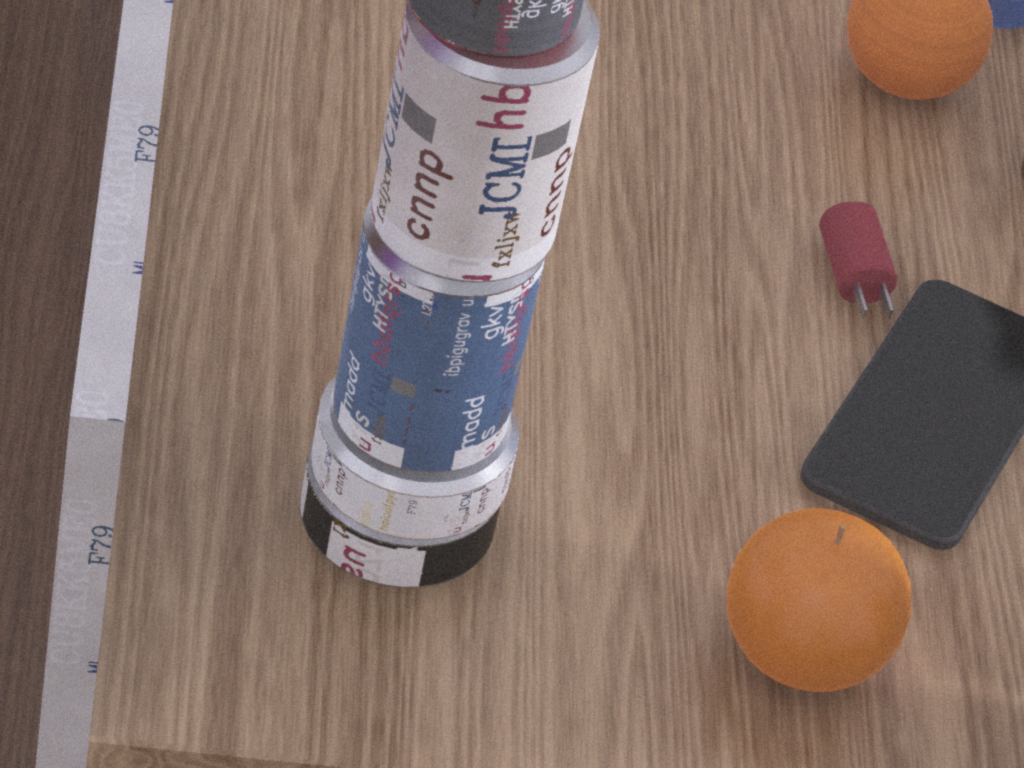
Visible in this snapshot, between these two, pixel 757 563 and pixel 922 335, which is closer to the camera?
pixel 757 563

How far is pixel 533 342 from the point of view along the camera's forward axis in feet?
5.387

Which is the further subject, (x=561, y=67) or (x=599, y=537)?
(x=599, y=537)

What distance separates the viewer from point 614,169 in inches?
68.33

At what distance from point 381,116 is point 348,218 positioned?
0.077 meters

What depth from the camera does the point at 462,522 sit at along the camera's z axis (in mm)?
1492

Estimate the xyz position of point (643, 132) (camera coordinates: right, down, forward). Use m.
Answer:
(0.065, -0.124, 1.758)

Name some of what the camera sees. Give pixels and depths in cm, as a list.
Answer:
- can [429,360]: 142.4 cm

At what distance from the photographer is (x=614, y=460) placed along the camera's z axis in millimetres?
1597

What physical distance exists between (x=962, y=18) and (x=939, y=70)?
28mm

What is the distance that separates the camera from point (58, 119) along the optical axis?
2828 millimetres

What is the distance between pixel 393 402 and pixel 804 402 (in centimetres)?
26.8

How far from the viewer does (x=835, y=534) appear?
1.485m

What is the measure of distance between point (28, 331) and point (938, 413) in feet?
3.811

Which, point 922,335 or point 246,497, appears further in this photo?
point 922,335

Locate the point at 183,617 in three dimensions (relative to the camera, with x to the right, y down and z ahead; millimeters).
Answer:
(-137, 97, 1493)

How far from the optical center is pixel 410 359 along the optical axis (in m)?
1.426

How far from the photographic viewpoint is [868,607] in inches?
58.00
